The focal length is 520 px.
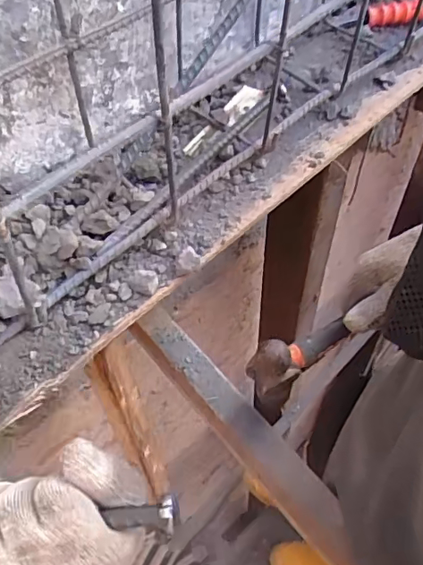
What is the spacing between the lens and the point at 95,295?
0.489 metres

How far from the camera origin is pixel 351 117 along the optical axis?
0.653m

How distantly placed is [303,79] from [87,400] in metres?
0.693

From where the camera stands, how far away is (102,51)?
1.744 ft

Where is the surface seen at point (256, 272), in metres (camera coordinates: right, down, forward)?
(0.106, -0.024, 1.230)

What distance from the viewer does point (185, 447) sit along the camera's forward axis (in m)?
1.365

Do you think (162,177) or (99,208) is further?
(162,177)

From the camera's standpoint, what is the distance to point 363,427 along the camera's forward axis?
1.634ft

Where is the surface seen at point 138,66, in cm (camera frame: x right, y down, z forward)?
(-8.3, -24.5, 58.2)

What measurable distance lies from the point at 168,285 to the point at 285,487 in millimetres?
235

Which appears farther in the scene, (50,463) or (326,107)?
(50,463)

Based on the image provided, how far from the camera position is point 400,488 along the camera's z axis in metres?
0.389

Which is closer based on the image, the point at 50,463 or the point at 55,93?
the point at 55,93

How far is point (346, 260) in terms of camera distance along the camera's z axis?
1726 mm

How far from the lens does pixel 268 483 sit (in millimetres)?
528

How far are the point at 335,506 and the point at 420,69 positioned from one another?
22.85 inches

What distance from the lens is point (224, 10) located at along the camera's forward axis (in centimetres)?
62.4

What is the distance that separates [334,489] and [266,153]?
36.9 centimetres

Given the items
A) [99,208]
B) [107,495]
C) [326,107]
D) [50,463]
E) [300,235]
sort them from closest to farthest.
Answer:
[107,495] < [99,208] < [326,107] < [50,463] < [300,235]

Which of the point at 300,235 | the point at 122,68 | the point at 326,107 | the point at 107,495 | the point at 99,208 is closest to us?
the point at 107,495

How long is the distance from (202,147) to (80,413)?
628 millimetres

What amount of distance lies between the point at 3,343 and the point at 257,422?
276 mm

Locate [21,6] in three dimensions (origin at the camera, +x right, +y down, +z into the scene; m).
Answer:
(-0.166, -0.241, 0.448)
